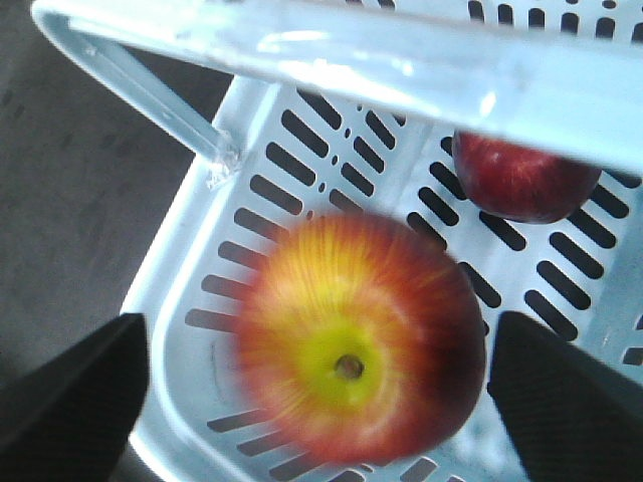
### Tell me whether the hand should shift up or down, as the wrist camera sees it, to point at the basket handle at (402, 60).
up

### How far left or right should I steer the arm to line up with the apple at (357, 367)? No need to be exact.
11 millimetres to the right

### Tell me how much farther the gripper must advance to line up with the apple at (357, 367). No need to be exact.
17 millimetres

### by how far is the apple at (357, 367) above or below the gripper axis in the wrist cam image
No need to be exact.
18 millimetres down

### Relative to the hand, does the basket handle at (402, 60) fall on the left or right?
right

